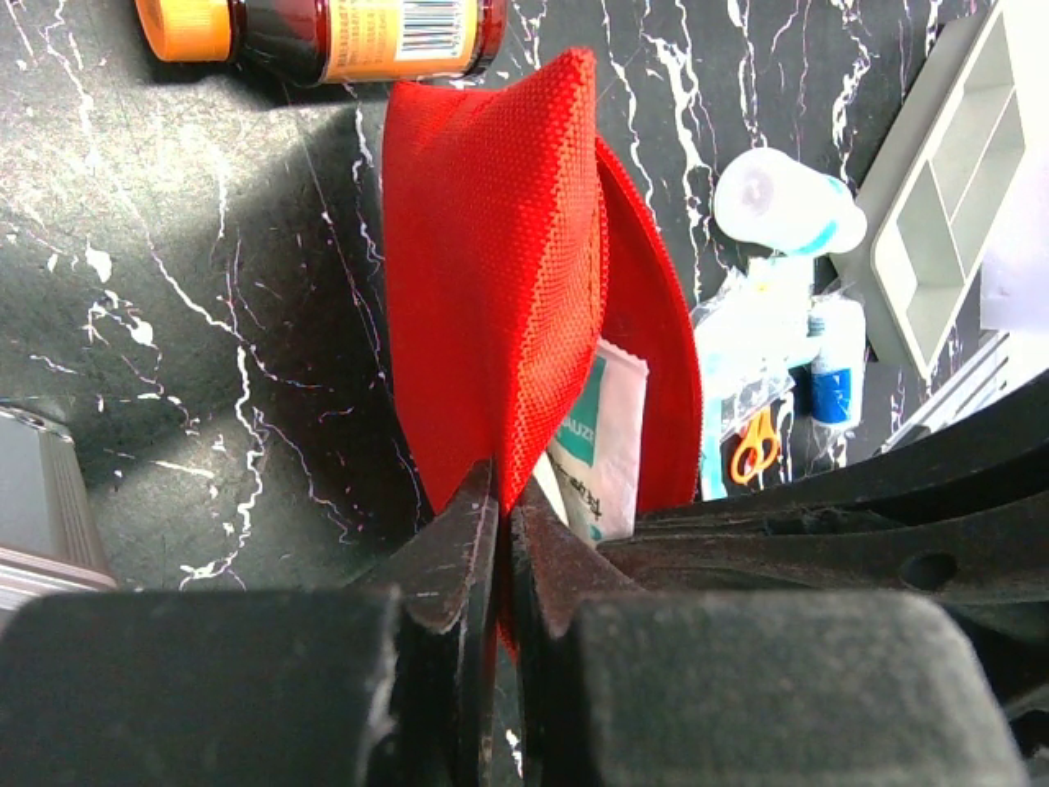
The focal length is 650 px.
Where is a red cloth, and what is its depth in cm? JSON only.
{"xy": [526, 253], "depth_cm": 10.9}
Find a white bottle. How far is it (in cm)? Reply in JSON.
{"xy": [777, 204], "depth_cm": 31.2}
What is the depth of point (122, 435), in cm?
19.1
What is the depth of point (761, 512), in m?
0.149
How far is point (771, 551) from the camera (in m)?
0.140
